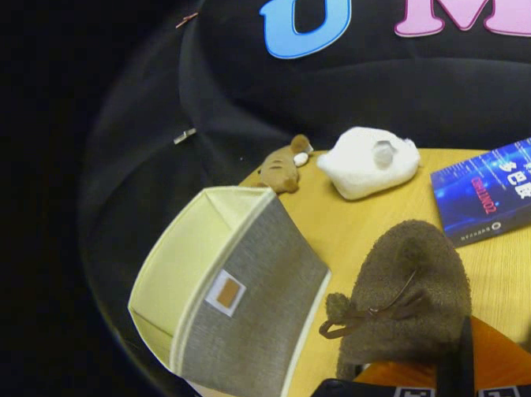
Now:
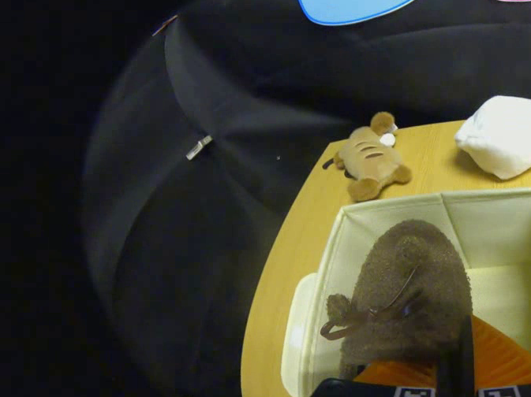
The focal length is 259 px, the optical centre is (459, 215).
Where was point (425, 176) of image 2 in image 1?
[307, 189]
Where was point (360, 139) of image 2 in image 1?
[278, 153]
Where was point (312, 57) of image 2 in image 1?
[269, 81]
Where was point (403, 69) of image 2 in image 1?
[326, 99]
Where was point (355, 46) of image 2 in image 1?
[296, 77]
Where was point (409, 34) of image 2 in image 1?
[332, 69]
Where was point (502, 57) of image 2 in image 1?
[403, 92]
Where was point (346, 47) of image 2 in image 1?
[290, 77]
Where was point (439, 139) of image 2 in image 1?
hidden
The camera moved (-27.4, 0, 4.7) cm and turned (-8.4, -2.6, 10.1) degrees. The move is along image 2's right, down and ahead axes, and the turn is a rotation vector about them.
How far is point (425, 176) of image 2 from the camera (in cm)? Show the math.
In image 1: (307, 189)
Lens distortion: too large to triangulate
Estimated depth ≈ 46.1 cm
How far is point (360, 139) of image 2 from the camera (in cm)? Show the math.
In image 1: (278, 153)
Lens distortion: too large to triangulate
Estimated depth ≈ 48.0 cm
